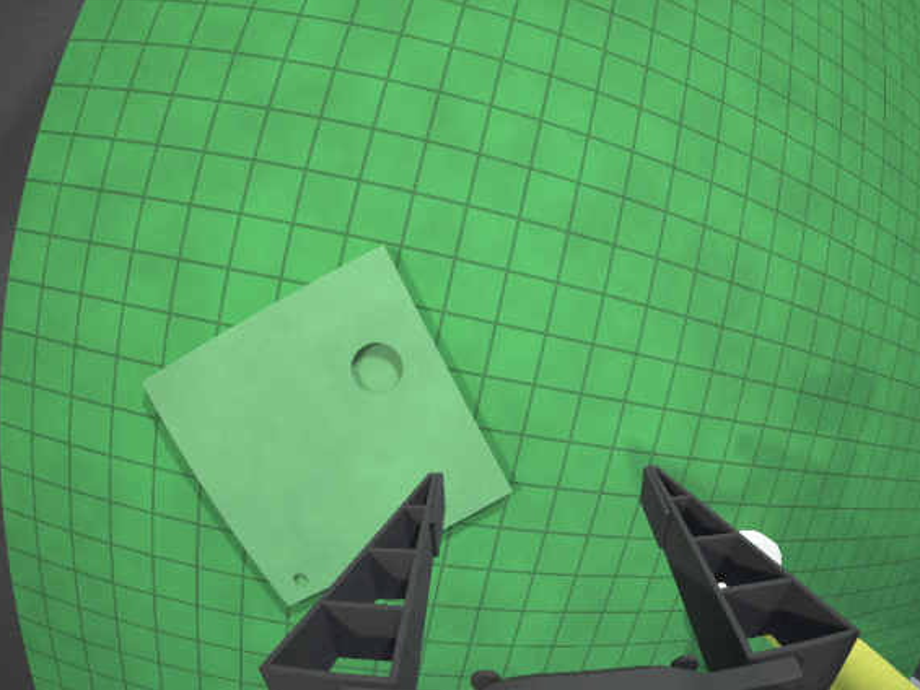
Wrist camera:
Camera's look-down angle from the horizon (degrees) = 79
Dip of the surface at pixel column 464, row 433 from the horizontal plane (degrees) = 0
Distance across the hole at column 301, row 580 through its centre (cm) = 1.1
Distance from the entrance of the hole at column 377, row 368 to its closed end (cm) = 0.7
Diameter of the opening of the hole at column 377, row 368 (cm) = 3.2
